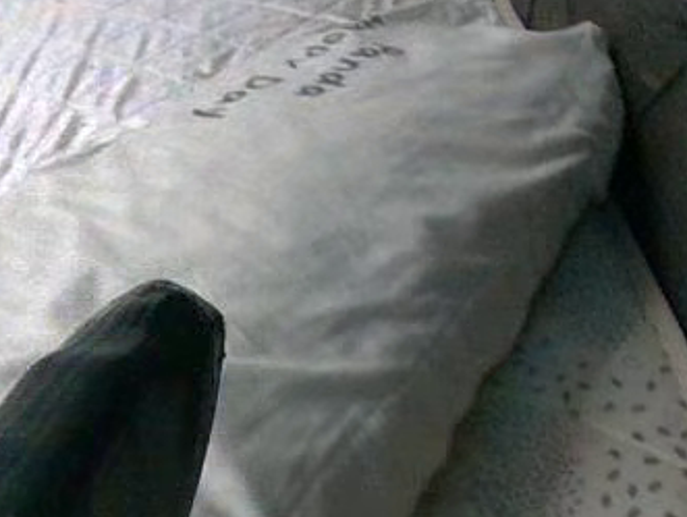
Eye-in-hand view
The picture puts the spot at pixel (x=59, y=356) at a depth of 81 millimetres.
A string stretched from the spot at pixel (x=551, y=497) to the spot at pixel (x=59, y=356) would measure 404 millimetres.
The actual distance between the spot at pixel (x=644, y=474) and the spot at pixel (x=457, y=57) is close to 279 millimetres.
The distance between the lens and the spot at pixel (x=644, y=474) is 439 millimetres.
